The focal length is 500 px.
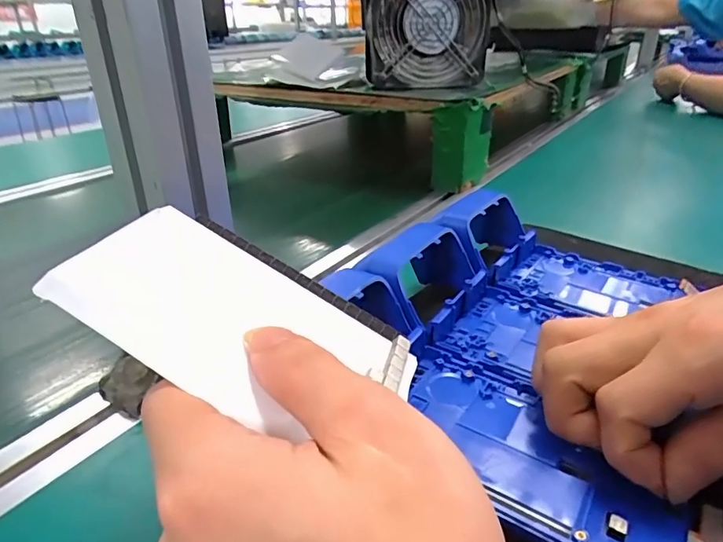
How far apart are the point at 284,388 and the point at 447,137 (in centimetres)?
46.6

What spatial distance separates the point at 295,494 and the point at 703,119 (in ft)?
4.177

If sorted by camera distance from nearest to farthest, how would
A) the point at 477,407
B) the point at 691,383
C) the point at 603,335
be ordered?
1. the point at 691,383
2. the point at 603,335
3. the point at 477,407

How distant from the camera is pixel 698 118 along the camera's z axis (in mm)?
1079

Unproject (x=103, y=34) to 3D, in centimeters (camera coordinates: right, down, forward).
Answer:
(-11.1, -10.1, 21.3)

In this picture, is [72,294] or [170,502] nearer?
[170,502]

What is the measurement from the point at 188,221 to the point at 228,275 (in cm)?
2.8

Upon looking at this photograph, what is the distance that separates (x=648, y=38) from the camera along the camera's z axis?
5.820 feet

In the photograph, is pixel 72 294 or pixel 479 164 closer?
pixel 72 294

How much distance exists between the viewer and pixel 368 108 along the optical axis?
1.926 feet

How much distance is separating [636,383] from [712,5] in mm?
1395

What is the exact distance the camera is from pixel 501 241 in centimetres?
41.7

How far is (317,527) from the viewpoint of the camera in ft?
0.354

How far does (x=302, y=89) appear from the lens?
650 mm

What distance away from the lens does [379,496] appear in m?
0.114

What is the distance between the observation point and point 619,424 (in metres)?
0.187

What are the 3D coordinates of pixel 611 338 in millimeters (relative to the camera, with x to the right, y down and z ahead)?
(107, 29, 212)

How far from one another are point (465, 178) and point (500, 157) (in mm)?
185

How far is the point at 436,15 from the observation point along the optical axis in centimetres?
60.5

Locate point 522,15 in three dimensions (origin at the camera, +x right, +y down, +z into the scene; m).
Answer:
(0.389, -0.620, 1.200)

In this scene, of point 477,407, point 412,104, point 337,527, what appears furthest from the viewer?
point 412,104

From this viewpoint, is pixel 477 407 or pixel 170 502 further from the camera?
pixel 477 407

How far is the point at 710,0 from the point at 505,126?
0.794 meters
